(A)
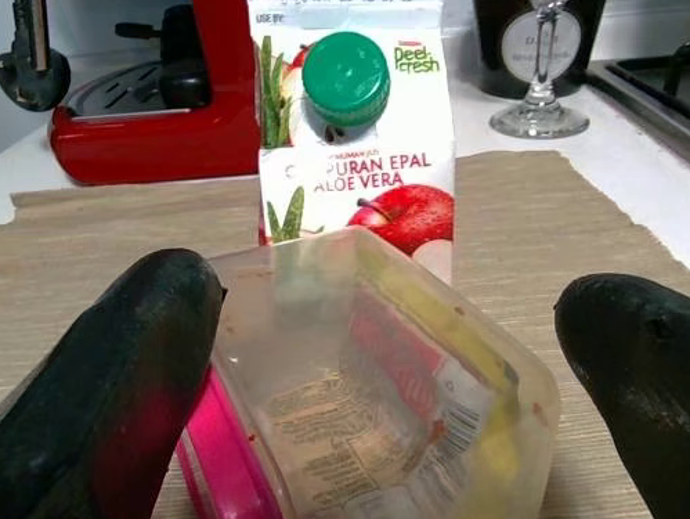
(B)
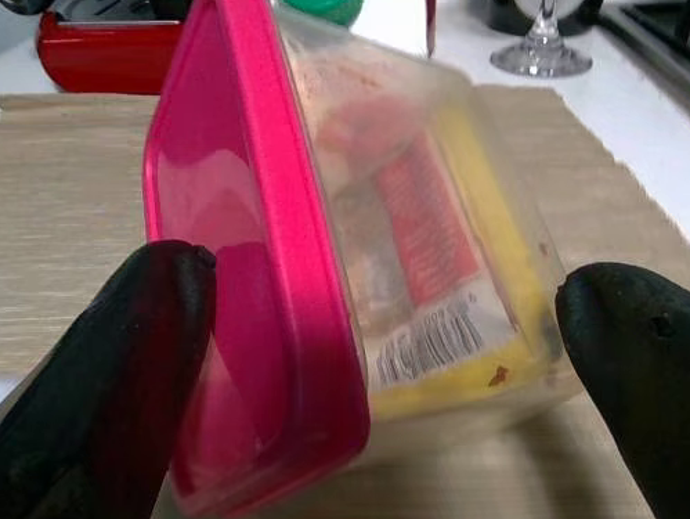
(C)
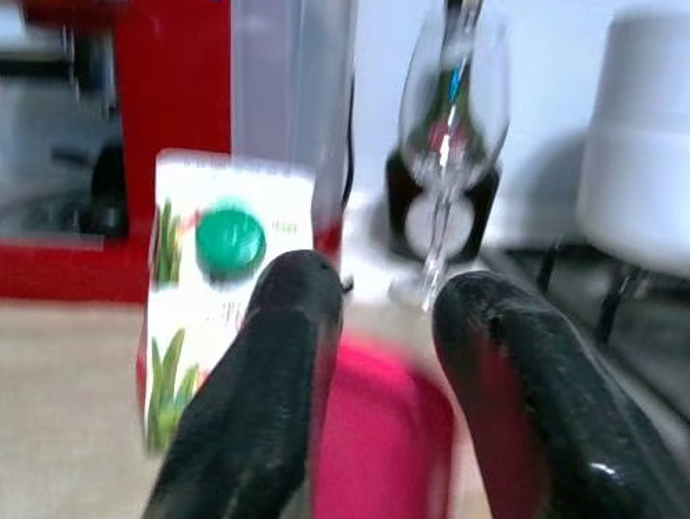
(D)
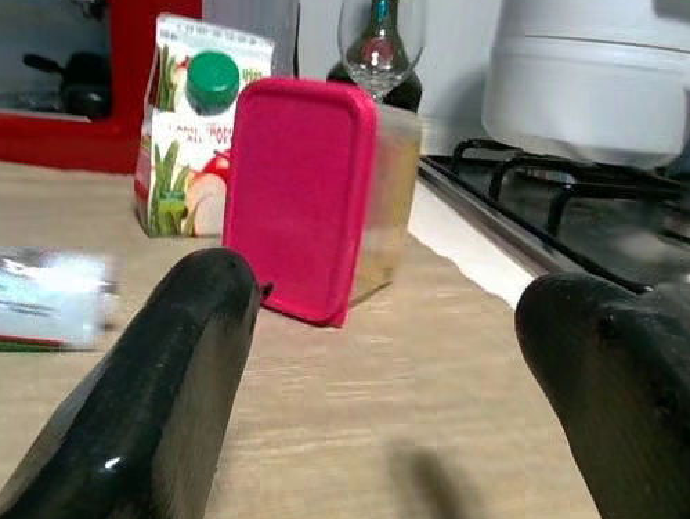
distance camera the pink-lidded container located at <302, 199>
Depth: 21.7 centimeters.
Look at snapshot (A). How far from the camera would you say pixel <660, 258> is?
I'd say 23.6 centimeters.
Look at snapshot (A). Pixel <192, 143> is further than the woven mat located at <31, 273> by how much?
Close to 7.5 centimeters.
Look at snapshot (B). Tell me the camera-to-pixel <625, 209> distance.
I'd estimate 22.0 centimeters.
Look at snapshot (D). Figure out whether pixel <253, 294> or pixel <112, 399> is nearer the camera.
Pretty sure it's pixel <112, 399>.
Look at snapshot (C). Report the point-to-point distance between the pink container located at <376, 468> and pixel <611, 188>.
It comes to 34.6 centimeters.
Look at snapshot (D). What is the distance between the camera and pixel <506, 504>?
About 14.1 centimeters.
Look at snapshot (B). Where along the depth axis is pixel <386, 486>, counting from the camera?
Around 12.9 centimeters.
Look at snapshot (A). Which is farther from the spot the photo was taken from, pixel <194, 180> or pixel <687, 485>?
It would be pixel <194, 180>.
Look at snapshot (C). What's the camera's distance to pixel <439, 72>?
42.2 centimeters or so.
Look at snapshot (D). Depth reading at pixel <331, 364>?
Depth: 19.4 centimeters.
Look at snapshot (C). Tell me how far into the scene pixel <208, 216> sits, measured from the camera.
About 22.2 centimeters from the camera.
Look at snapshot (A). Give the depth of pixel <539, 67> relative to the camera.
I'd estimate 39.3 centimeters.
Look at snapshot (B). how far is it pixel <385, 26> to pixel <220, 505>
roughly 15.8 centimeters
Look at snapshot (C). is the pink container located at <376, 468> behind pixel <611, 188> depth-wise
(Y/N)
N
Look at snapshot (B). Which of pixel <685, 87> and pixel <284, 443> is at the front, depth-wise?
Pixel <284, 443> is closer.
